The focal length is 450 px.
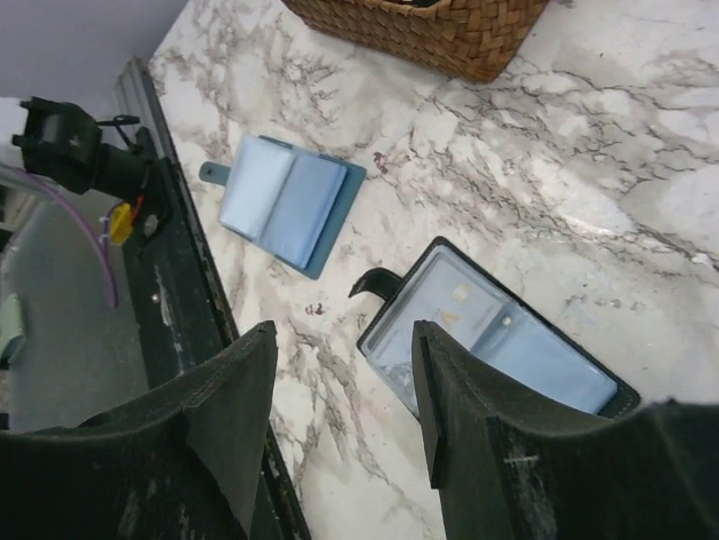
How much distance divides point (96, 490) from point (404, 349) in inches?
10.09

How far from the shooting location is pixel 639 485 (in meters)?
0.04

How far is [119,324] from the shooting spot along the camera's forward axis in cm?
57.7

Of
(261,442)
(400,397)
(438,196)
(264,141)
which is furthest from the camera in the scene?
(264,141)

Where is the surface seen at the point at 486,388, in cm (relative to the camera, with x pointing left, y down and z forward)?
(-2.5, 2.3, 8.8)

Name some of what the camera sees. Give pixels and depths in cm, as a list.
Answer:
- folder [286,201]: 41.3 cm
- holder [497,333]: 27.4 cm
- basket [429,30]: 29.7 cm

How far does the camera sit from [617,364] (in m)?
0.24

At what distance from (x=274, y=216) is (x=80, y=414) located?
16.28 inches

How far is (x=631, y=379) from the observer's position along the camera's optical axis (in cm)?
23.1

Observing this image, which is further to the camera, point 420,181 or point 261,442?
point 420,181

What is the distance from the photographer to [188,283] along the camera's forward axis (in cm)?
50.1

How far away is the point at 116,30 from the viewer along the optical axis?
722mm

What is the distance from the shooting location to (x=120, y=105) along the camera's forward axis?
0.75m

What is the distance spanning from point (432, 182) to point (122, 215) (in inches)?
18.72

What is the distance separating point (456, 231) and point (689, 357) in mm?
153

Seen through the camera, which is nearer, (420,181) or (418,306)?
(418,306)

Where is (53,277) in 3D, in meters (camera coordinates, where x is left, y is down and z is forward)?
(0.521, 0.013, 0.759)

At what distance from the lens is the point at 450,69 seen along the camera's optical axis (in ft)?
1.11
